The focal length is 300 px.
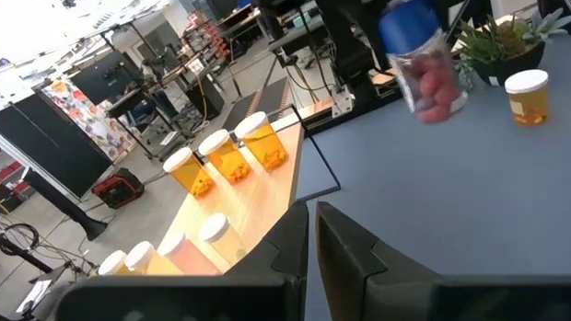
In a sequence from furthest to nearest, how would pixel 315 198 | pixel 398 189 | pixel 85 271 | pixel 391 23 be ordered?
pixel 85 271
pixel 315 198
pixel 398 189
pixel 391 23

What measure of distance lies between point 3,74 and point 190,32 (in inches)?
97.11

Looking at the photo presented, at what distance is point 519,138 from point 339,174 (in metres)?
0.275

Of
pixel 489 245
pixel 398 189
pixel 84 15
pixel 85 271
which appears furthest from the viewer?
pixel 84 15

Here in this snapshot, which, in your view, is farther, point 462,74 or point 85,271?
point 85,271

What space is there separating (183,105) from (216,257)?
4360 mm

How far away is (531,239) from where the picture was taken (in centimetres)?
30.7

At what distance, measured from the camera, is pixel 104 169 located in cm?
438.0

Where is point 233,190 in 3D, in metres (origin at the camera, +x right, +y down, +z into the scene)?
(-0.070, 0.041, 0.404)

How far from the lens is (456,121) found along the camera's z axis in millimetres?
501

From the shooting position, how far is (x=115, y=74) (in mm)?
3590

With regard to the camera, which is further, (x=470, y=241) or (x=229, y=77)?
(x=229, y=77)

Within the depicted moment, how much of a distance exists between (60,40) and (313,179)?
4986mm

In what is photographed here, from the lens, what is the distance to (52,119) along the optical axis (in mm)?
4092

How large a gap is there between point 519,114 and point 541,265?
0.228 meters

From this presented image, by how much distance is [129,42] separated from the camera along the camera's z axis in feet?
13.169

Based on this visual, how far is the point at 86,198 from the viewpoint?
155.22 inches

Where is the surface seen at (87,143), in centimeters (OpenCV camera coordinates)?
(-293.0, -24.4, 435.6)

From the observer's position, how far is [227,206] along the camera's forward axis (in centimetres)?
37.8

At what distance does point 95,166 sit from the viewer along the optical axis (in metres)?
4.282

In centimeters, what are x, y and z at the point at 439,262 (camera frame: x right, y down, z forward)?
(17.6, 11.7, 33.8)

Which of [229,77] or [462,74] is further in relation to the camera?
[229,77]

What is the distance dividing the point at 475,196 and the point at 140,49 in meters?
4.606
